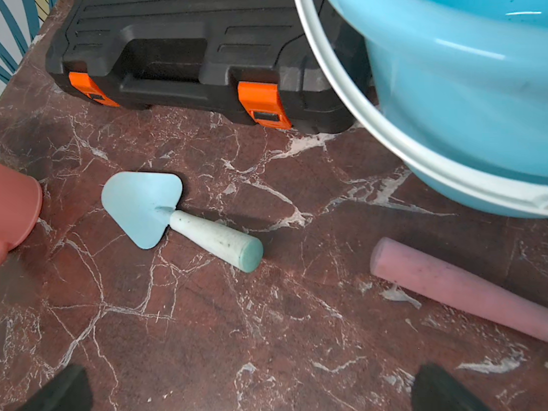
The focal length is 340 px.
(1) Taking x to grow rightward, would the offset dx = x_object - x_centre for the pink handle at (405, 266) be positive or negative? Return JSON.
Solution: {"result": "positive"}
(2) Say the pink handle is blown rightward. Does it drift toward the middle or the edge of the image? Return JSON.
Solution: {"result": "the edge"}
